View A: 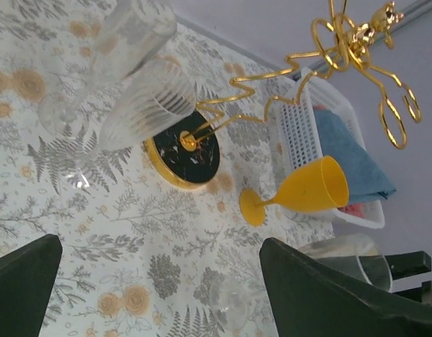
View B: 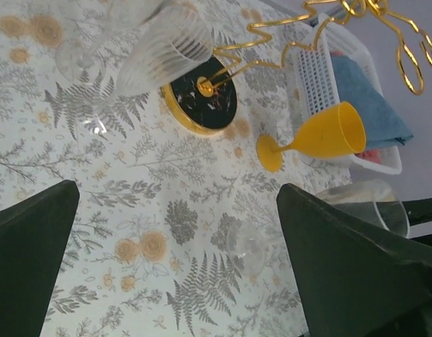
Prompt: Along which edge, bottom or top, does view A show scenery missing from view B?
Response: Top.

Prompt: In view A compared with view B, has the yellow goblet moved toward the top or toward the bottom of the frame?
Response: Toward the bottom.

